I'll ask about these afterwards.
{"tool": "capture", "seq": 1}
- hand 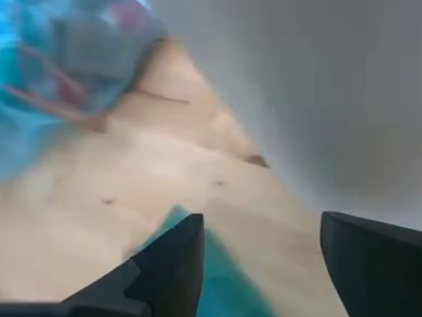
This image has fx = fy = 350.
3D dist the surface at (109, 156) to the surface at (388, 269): 385 millimeters
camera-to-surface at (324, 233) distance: 105 millimeters
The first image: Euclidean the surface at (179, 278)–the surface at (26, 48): 414 millimeters
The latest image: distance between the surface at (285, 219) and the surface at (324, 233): 189 millimeters
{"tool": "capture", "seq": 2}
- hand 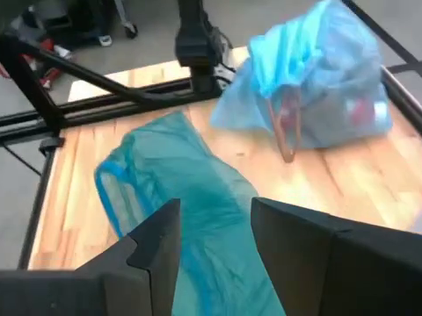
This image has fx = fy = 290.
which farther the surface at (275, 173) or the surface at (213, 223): the surface at (275, 173)
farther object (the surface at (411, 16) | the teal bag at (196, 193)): the surface at (411, 16)
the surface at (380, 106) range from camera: 532 millimeters
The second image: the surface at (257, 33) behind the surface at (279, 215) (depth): 2142 millimeters
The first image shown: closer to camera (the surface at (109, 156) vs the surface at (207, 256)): the surface at (207, 256)
